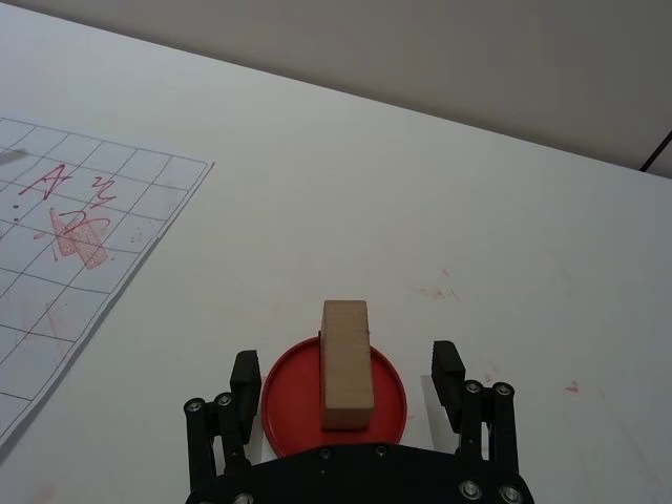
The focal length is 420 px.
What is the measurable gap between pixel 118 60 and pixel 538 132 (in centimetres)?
36.2

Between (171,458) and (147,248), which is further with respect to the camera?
(147,248)

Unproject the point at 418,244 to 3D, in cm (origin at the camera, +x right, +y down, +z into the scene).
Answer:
(5.3, -0.5, 26.1)

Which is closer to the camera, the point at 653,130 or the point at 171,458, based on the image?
the point at 171,458

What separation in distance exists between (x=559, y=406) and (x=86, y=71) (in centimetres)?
41.2

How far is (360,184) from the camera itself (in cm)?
29.0

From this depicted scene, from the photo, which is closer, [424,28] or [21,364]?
[21,364]

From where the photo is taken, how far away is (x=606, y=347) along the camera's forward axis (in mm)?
224

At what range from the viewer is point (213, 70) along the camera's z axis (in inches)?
14.19

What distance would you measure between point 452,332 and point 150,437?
152 mm

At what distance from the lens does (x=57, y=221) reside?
242 mm

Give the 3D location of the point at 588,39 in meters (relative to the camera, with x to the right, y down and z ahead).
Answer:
(0.173, -0.146, 0.280)

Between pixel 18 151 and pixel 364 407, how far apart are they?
0.927ft

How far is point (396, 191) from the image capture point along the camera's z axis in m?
0.289

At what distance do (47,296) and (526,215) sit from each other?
0.966 feet

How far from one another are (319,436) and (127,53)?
1.192 ft

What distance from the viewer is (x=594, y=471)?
0.596 feet

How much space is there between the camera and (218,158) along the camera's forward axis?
11.55 inches

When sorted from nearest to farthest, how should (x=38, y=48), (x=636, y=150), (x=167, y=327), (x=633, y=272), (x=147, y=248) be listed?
(x=167, y=327) → (x=147, y=248) → (x=633, y=272) → (x=636, y=150) → (x=38, y=48)

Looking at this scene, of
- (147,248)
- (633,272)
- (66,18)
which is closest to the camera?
(147,248)

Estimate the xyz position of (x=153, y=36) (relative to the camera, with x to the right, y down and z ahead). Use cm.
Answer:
(-17.0, -20.3, 38.5)

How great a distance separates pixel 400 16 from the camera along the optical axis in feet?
1.007

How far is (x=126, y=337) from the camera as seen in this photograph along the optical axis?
200 mm
